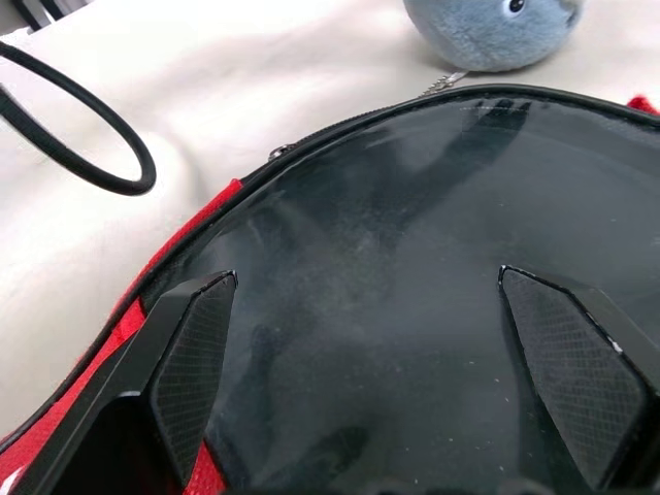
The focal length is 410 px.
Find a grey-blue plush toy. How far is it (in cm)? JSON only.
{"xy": [477, 35], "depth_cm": 18.0}
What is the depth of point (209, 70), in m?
0.278
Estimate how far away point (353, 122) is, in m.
0.154
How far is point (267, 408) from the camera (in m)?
0.104
